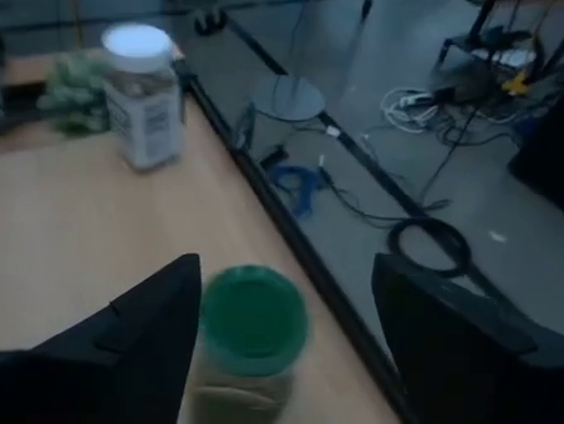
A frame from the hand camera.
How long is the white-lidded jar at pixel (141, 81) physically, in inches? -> approx. 4.2 inches
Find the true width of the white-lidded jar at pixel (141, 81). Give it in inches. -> approx. 2.1 inches
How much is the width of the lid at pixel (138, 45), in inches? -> approx. 1.7 inches
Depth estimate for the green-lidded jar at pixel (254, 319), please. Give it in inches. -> approx. 5.7 inches
